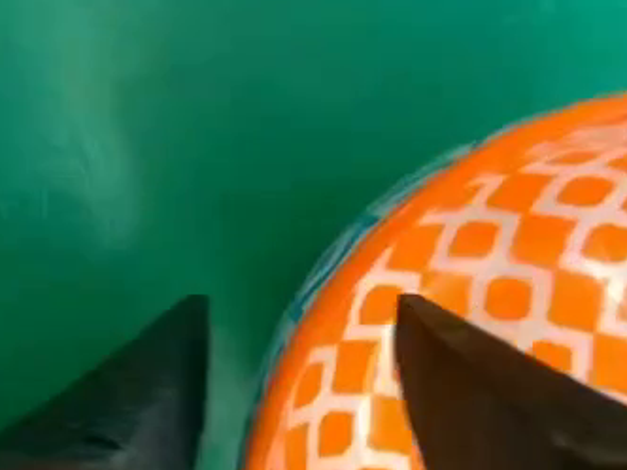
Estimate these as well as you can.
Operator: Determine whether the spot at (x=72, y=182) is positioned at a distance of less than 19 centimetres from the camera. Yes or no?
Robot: yes
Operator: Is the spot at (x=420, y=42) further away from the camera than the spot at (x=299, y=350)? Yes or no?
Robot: yes
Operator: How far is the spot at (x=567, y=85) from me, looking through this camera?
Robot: 13.5 centimetres
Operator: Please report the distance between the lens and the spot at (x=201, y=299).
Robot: 10.2 centimetres
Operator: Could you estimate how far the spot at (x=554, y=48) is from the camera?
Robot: 13.4 centimetres
